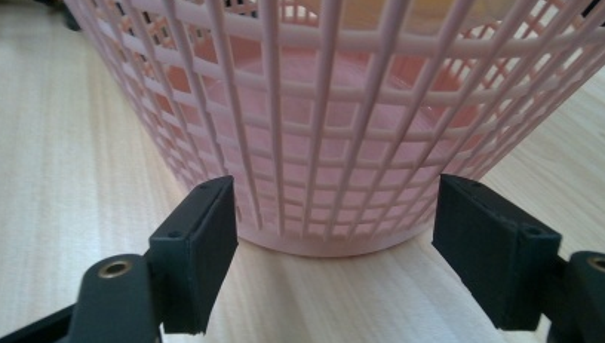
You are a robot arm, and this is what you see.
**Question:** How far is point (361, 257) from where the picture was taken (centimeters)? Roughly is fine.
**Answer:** 16 centimeters

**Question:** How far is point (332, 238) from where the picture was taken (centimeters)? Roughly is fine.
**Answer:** 15 centimeters

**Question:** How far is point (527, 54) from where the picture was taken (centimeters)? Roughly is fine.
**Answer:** 6 centimeters

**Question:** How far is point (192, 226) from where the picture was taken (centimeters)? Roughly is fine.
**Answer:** 7 centimeters

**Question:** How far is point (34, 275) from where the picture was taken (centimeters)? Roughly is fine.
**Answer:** 15 centimeters

